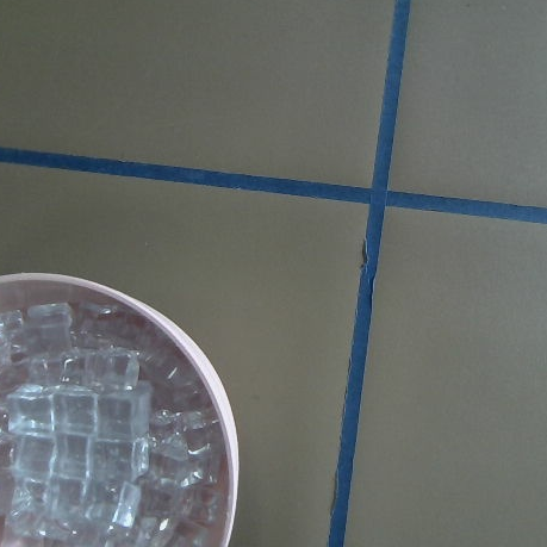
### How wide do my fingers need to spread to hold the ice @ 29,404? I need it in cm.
2.4 centimetres

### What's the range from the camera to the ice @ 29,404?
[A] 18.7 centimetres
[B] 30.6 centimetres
B

